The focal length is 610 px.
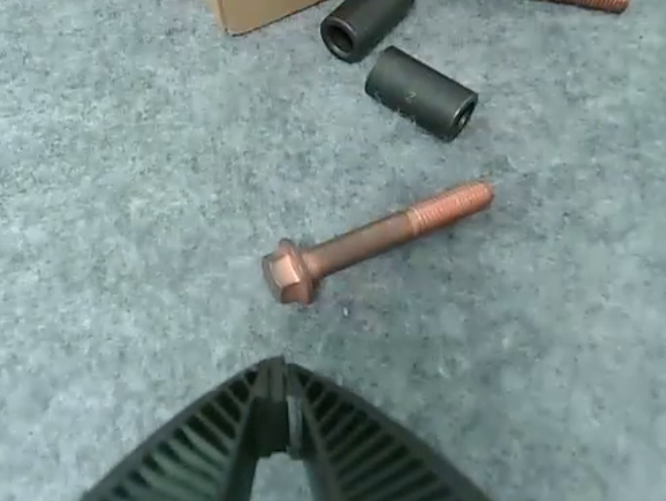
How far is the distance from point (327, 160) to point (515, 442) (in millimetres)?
105

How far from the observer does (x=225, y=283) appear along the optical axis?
0.18 meters

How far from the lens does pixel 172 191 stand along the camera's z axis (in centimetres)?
19.9

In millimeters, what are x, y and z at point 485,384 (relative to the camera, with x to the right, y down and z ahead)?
(43, 38, 171)

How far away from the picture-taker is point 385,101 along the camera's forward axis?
208mm

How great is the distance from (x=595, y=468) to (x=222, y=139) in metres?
0.15

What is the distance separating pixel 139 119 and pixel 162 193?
0.106ft

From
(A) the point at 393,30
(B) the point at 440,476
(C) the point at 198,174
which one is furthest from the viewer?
(A) the point at 393,30

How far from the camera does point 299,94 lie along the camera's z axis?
217 mm

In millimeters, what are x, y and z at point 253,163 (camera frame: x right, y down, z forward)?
(-27, -29, 204)

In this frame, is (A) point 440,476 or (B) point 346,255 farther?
(B) point 346,255

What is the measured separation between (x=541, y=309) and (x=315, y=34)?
0.423ft

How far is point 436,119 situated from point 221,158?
72 mm

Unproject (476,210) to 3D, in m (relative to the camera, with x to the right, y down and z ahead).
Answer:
(0.045, -0.012, 0.192)

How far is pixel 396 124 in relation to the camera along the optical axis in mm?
211

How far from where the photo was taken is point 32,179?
0.20 meters

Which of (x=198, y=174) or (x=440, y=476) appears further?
(x=198, y=174)

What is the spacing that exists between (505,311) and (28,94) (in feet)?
0.59

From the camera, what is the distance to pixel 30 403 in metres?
0.17

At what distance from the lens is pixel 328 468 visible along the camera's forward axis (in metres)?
0.10

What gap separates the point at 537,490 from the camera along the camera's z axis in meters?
0.16

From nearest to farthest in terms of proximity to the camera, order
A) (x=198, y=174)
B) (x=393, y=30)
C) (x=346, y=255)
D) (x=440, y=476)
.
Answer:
(x=440, y=476)
(x=346, y=255)
(x=198, y=174)
(x=393, y=30)
